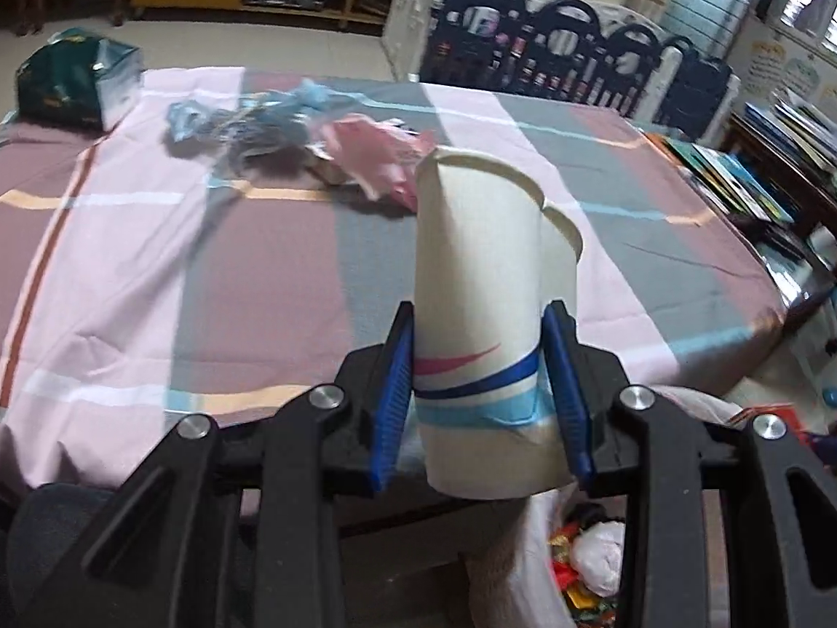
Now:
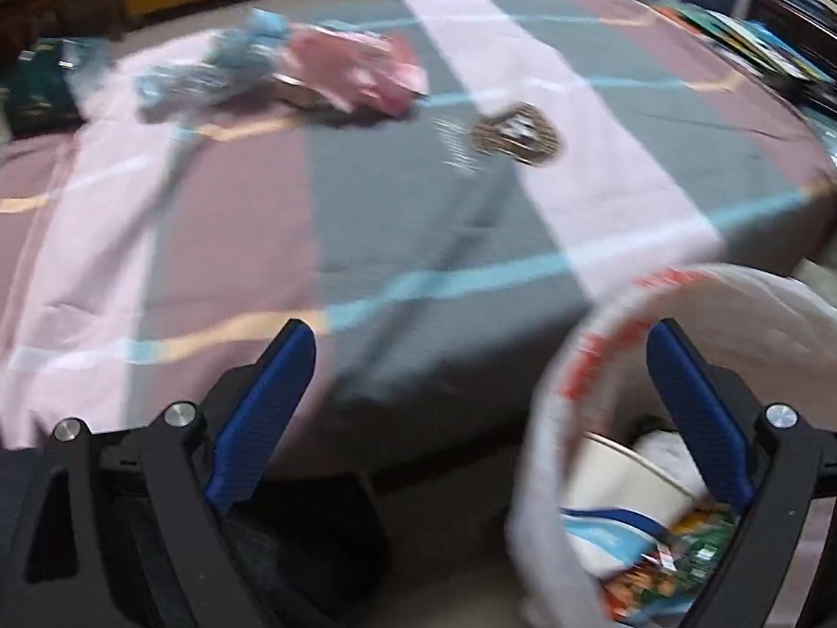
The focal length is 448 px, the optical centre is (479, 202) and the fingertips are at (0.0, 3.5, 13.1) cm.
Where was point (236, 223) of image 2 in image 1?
[269, 291]
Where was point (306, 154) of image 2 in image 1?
[335, 235]
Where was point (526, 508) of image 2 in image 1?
[522, 563]
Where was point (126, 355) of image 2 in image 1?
[161, 403]
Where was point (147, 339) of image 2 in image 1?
[180, 390]
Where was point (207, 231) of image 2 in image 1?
[240, 293]
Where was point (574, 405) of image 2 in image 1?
[557, 492]
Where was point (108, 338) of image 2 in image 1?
[137, 380]
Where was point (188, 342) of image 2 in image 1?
[226, 400]
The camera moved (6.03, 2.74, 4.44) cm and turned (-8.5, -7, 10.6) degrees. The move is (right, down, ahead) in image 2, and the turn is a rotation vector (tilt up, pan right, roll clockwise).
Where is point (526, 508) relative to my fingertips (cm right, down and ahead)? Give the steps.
In image 1: (522, 563)
Lens distortion: too large to triangulate
Estimated depth ~ 15.8 cm
Right of the camera ~ 2.0 cm
Down from the camera ~ 13.1 cm
Offset = (right, down, depth) - fingertips = (2.0, 13.1, 15.8) - (0.0, 3.5, 13.1) = (2.0, 9.6, 2.7) cm
Between the fingers? no
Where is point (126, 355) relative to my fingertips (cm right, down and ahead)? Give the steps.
In image 1: (161, 403)
Lens distortion: too large to triangulate
Estimated depth ~ 17.8 cm
Right of the camera ~ -19.4 cm
Down from the camera ~ 8.4 cm
Offset = (right, down, depth) - fingertips = (-19.4, 8.4, 17.8) - (0.0, 3.5, 13.1) = (-19.4, 4.9, 4.7) cm
Between the fingers? no
